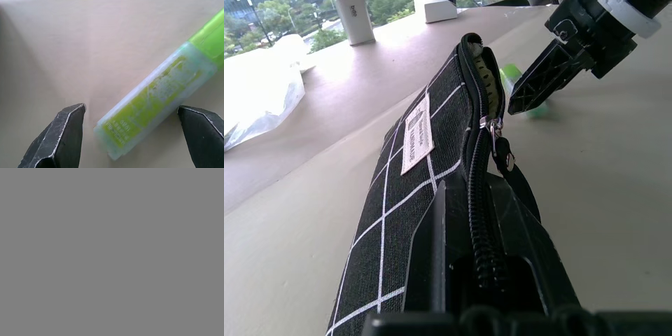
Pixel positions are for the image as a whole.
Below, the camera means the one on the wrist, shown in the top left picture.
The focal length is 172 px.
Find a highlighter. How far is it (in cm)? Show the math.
Pixel: (164, 91)
Edges: (161, 64), (189, 95)
Size in pixels = √((189 - 161)² + (95 - 64)²) = 42 px
Real size ≈ 2.2 cm
Distance from the camera = focal length × real size / size in pixels = 172 × 2.2 / 42 = 9.0 cm
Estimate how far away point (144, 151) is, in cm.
10.1
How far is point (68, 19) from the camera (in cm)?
11.8
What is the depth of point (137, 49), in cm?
10.8
